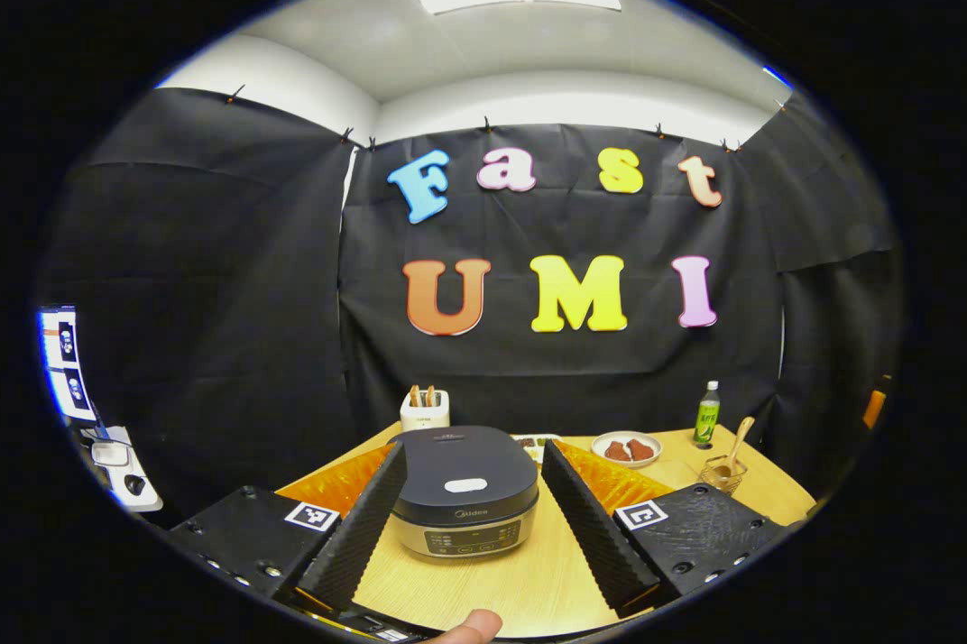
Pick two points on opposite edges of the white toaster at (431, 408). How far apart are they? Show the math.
Real size ≈ 12.5 cm
Edges: (399, 412), (450, 406)
Apparent size = sqrt((450 - 399)^2 + (412 - 406)^2) = 51 px
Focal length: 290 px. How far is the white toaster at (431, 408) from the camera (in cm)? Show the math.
Distance = focal length * real size / apparent size = 290 * 12.5 / 51 = 71.1 cm
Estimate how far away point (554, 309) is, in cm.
98.5
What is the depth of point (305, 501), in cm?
7.0
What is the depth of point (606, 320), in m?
0.953
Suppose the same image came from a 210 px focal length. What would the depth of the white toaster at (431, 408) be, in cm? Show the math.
Distance = focal length * real size / apparent size = 210 * 12.5 / 51 = 51.5 cm
